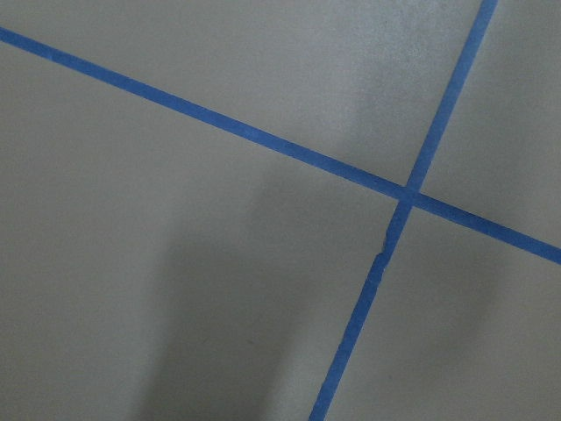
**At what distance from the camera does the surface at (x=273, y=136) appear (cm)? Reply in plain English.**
Around 29.5 centimeters.

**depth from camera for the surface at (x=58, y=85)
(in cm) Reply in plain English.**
The camera is 30.9 centimeters from the surface at (x=58, y=85).

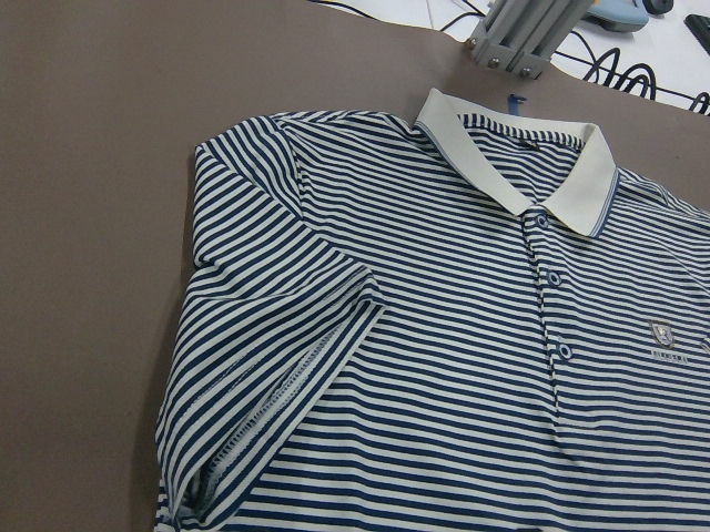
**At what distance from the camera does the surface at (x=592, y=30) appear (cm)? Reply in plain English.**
Around 77.4 centimeters.

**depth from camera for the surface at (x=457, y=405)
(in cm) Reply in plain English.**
The camera is 28.2 centimeters from the surface at (x=457, y=405).

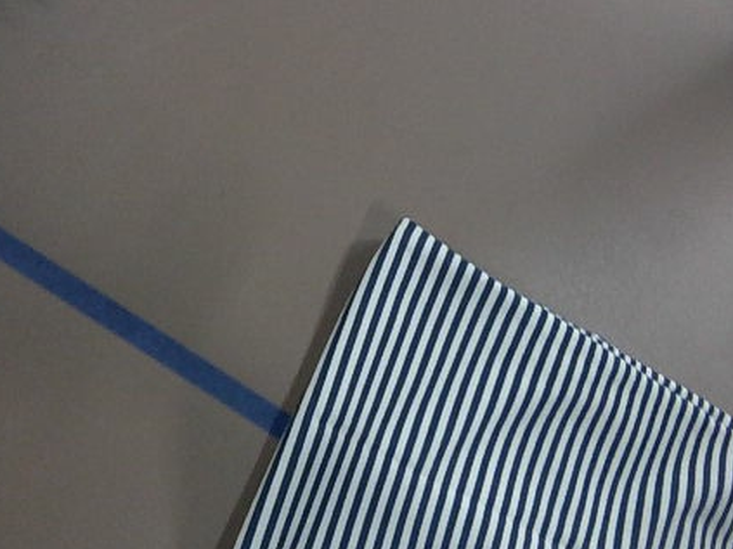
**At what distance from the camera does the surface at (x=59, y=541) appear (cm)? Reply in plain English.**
Around 26.1 centimeters.

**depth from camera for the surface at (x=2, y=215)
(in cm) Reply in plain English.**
The camera is 28.9 centimeters from the surface at (x=2, y=215).

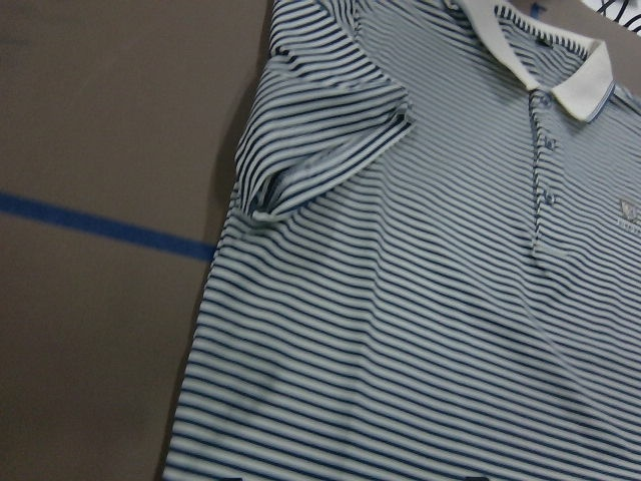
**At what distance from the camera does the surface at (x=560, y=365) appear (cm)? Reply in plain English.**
Around 29.4 centimeters.

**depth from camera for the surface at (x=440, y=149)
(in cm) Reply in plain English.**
The camera is 32.7 centimeters from the surface at (x=440, y=149).

